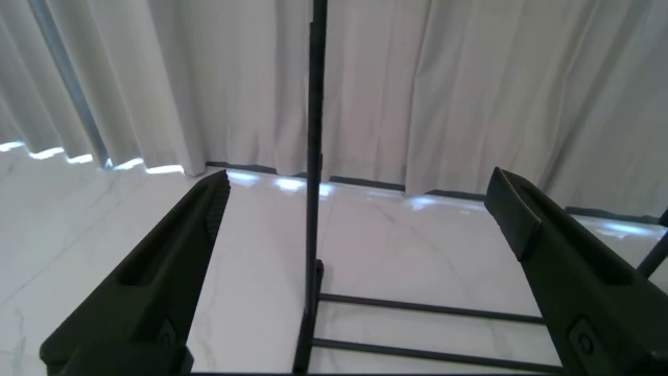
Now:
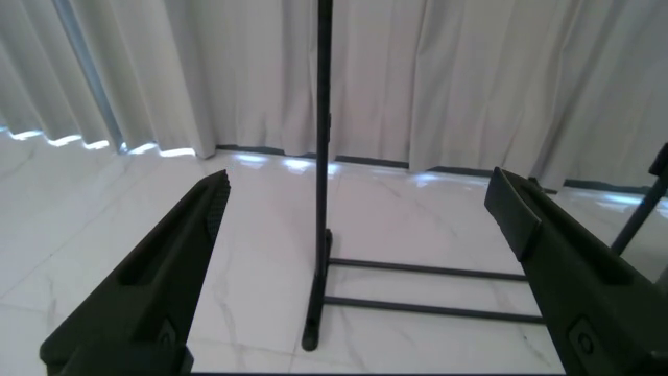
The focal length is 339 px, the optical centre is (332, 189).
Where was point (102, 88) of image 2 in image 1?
[86, 101]
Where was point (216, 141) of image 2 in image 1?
[206, 158]
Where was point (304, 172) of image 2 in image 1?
[296, 193]
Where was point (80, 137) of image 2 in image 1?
[63, 150]
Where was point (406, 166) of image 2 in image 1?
[402, 189]
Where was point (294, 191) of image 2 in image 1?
[285, 213]
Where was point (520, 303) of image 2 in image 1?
[518, 347]
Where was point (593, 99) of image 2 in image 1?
[597, 129]
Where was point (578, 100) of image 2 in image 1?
[582, 129]
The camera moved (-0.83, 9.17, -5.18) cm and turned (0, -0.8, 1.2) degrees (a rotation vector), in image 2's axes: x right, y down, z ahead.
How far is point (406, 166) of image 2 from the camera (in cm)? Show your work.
In image 1: (402, 189)
Lens distortion: small
Corrected for the turn = (402, 189) rotated by (0, 0.8, -1.2) degrees = (407, 187)
Parallax in y = 187 - 166 = 21 px
Pixels from centre = 187 - 189 = -2 px
Depth = (focal length · move down - pixels from centre · move ahead) / parallax = (339 · 9.17 - (-2) · (-5.18)) / 21 = (3108.63 - 10.36) / 21 = 3098.27 / 21 = 147.5 cm
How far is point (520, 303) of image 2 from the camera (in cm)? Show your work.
In image 1: (518, 347)
Lens distortion: small
Corrected for the turn = (518, 347) rotated by (0, 0.8, -1.2) degrees = (528, 344)
Parallax in y = 344 - 303 = 41 px
Pixels from centre = 344 - 189 = 155 px
Depth = (focal length · move down - pixels from centre · move ahead) / parallax = (339 · 9.17 - 155 · (-5.18)) / 41 = (3108.63 - (-802.9)) / 41 = 3911.53 / 41 = 95.4 cm
